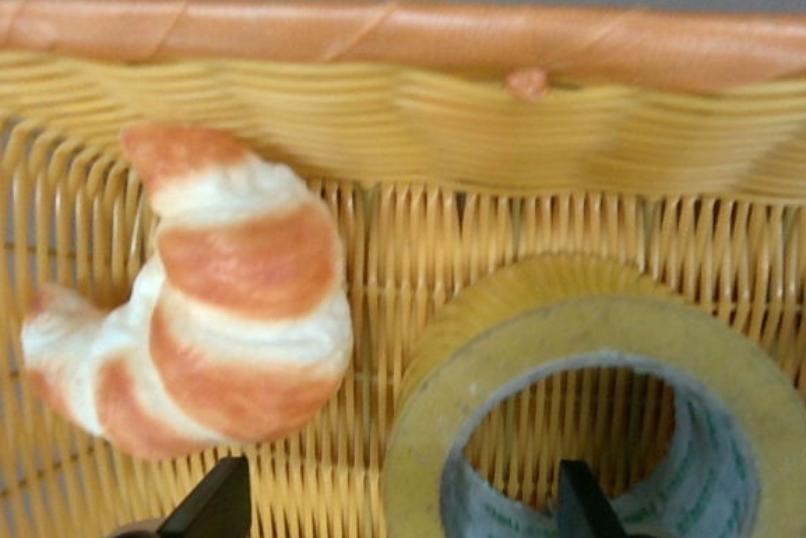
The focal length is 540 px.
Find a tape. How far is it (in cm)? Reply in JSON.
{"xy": [599, 424], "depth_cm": 18.7}
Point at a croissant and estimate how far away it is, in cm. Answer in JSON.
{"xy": [211, 310], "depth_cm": 13.4}
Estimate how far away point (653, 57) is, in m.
0.104
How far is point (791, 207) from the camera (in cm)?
16.5
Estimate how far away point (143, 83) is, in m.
0.122
